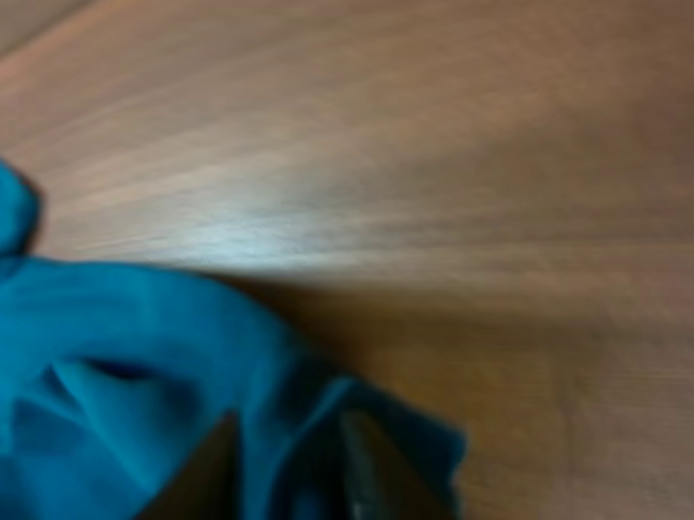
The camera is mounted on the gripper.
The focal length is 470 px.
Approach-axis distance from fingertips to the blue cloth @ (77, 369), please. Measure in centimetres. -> I'd say 19.5 centimetres.
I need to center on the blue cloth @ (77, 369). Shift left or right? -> That's left.
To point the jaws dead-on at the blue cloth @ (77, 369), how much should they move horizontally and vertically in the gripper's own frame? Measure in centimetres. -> The gripper should go 16.0 centimetres to the left and 13.7 centimetres down.
